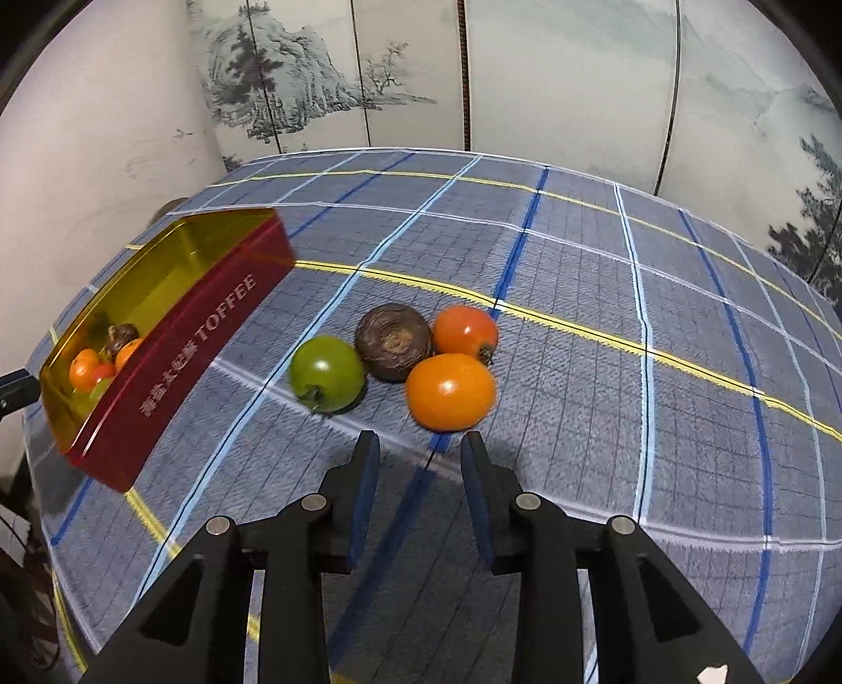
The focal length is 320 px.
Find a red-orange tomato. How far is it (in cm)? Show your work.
Pixel: (465, 332)
Edges: (432, 324), (498, 340)
Span in pixels = √((498 - 432)² + (340 - 324)²) = 68 px
Physical span ≈ 3.4 cm
Distance = focal length × physical span / span in pixels = 320 × 3.4 / 68 = 16.0 cm
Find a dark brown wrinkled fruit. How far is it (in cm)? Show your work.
Pixel: (393, 341)
Edges: (365, 367), (419, 312)
Span in pixels = √((419 - 365)² + (367 - 312)²) = 77 px
Physical span ≈ 3.9 cm
Distance = focal length × physical span / span in pixels = 320 × 3.9 / 77 = 16.2 cm
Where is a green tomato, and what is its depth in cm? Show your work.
Pixel: (326, 372)
Edges: (308, 339), (344, 411)
Span in pixels = √((344 - 308)² + (411 - 339)²) = 80 px
Physical span ≈ 3.7 cm
Distance = focal length × physical span / span in pixels = 320 × 3.7 / 80 = 14.8 cm
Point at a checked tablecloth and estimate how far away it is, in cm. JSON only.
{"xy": [658, 295], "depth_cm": 20.0}
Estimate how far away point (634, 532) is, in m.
0.054
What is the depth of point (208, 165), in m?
1.279
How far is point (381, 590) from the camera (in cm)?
10.4
